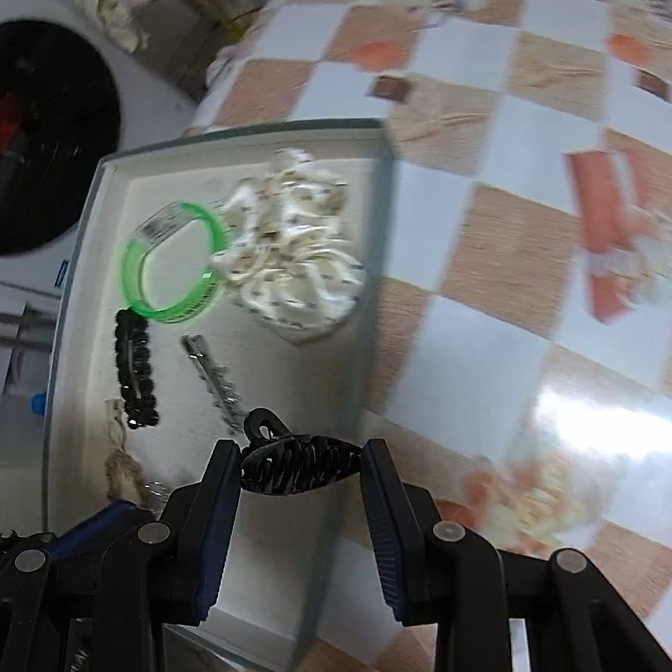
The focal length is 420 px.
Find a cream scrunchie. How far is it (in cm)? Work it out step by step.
Location: (292, 268)
Endpoints: (246, 307), (346, 184)
Size in pixels = √((346 − 246)² + (307 − 184)²) = 159 px
True size ≈ 7.9 cm
Distance = focal length × true size ÷ size in pixels = 420 × 7.9 ÷ 159 = 20.9 cm
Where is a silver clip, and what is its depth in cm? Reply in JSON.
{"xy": [212, 372], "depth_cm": 23.7}
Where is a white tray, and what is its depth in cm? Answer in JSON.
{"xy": [262, 620], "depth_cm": 21.4}
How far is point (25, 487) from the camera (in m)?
0.622
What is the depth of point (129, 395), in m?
0.258
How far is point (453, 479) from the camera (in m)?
0.186
